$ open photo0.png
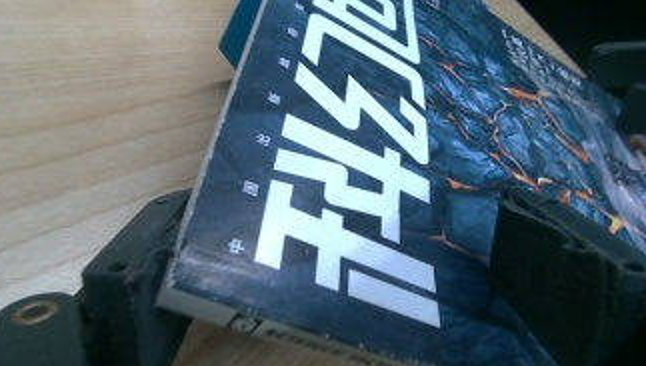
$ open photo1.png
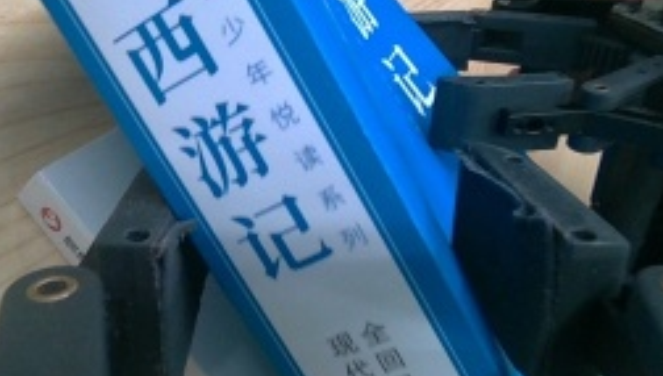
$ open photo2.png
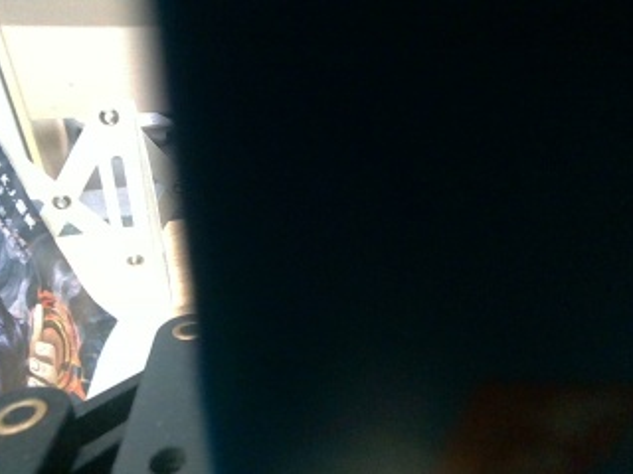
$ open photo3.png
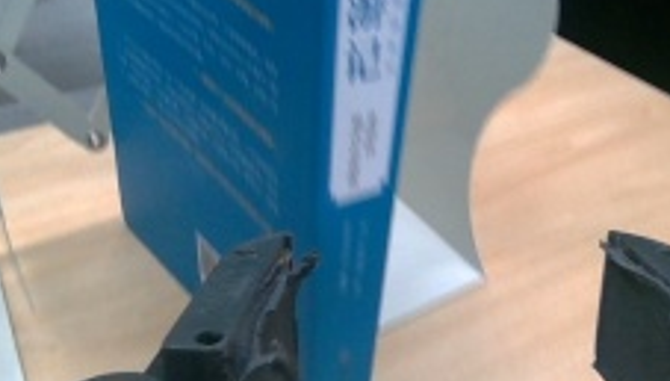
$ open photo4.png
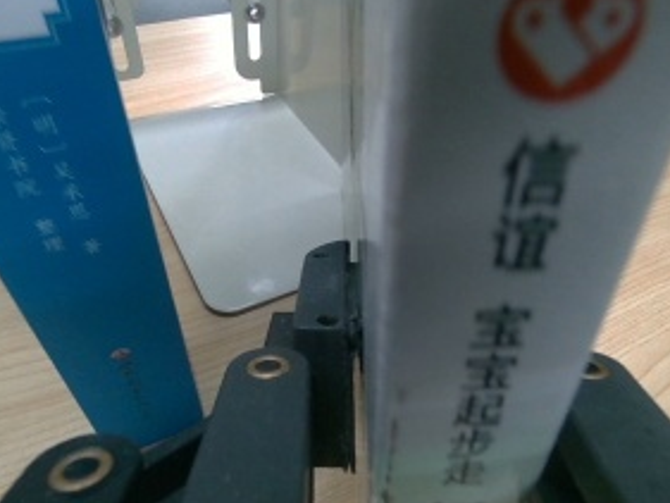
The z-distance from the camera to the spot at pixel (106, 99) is 3.1in.
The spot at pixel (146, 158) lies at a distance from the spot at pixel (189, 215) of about 1.8in.
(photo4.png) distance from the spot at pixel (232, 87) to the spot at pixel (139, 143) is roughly 2.8in
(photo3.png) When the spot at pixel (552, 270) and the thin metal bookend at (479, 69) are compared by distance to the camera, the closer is the thin metal bookend at (479, 69).
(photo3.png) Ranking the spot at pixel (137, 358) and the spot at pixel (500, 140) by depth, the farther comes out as the spot at pixel (500, 140).
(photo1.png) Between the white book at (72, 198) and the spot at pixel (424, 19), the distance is 6.1in.
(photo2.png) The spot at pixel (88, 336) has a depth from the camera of 10.2in.
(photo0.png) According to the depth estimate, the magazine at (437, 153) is 4.3in from the camera.
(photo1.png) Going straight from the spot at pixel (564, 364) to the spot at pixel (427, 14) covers 7.0in.
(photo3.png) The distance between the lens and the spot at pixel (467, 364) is 11.3in.
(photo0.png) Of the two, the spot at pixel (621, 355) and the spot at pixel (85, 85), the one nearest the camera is the spot at pixel (621, 355).
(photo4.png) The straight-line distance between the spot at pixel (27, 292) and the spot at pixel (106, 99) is 1.6in.
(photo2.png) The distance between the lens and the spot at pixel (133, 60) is 48.8in.
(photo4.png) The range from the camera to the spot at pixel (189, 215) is 8.6in.
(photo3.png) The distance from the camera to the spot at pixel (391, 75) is 6.6in.
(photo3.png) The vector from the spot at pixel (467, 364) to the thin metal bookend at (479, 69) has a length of 5.3in.
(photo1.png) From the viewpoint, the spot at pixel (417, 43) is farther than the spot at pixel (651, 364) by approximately 5.9in.
